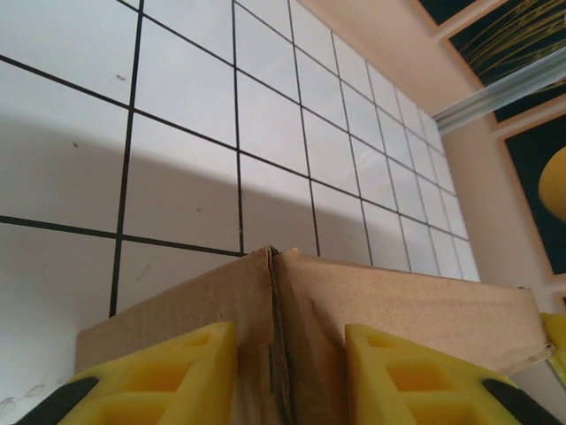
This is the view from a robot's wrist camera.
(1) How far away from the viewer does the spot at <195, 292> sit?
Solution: approximately 11.7 centimetres
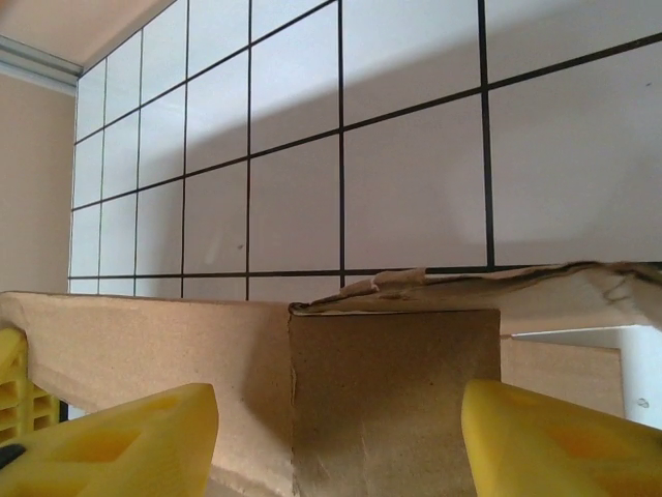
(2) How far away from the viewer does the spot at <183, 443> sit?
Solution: approximately 7.6 centimetres
